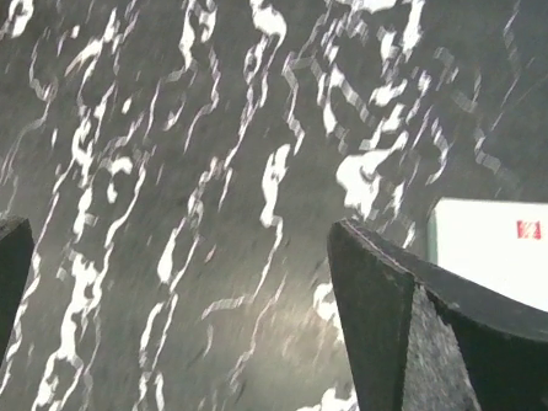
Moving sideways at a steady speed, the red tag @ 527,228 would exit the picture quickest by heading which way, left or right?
right

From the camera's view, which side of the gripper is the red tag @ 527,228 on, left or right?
right

